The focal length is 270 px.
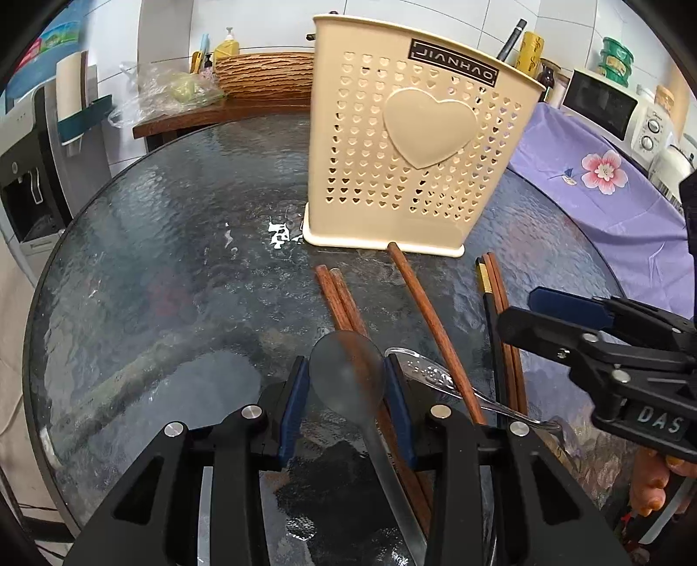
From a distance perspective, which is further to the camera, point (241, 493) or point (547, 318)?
point (547, 318)

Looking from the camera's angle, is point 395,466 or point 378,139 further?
point 378,139

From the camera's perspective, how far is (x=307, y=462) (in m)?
0.104

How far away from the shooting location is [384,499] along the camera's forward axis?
0.096 meters

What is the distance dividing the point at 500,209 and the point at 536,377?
239mm

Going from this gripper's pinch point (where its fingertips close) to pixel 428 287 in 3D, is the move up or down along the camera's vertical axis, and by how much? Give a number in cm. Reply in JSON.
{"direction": "up", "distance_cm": 3.9}

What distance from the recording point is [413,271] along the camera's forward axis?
193 millimetres

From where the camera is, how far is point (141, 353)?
121 millimetres

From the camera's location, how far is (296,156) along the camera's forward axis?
0.306 metres

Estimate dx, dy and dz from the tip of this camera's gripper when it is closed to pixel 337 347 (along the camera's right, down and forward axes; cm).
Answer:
(-0.5, -0.6, 0.7)

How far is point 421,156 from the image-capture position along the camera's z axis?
141 millimetres

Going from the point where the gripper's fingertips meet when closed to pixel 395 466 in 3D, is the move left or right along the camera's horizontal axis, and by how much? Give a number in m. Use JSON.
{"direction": "right", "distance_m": 0.022}

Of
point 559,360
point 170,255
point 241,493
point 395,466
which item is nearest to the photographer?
point 241,493

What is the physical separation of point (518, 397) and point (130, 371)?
231 mm

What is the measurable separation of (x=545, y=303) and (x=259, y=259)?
0.635 feet

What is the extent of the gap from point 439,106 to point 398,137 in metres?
0.031

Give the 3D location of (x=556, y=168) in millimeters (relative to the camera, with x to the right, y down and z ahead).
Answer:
(620, -371, 546)

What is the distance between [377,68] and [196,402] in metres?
0.193

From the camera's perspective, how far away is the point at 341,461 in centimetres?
10.6

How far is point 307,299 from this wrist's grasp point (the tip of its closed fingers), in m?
0.052

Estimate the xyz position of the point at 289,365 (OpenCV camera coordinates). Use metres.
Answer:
(-0.031, 0.038, 0.135)

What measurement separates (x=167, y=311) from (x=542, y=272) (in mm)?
333

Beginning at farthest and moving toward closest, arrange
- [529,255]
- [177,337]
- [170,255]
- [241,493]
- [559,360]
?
[529,255]
[170,255]
[177,337]
[559,360]
[241,493]

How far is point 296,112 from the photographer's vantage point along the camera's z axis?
1.583 feet

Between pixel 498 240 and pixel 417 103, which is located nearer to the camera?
pixel 417 103

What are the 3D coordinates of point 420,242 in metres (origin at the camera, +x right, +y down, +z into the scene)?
(0.056, -0.039, 0.199)

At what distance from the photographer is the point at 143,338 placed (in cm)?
12.6
